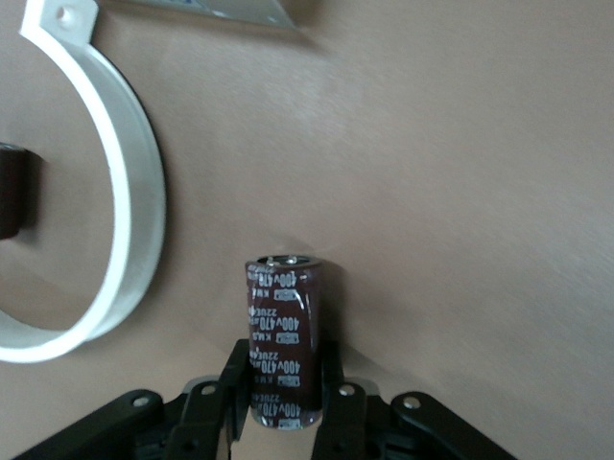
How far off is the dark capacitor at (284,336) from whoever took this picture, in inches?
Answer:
5.2 in
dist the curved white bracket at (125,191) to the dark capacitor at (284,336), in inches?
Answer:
3.3 in
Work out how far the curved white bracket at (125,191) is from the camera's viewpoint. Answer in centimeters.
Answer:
14.7 cm
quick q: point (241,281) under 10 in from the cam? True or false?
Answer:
true
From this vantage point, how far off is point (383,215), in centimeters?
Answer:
14.4 cm
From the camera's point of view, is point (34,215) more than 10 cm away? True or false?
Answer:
true
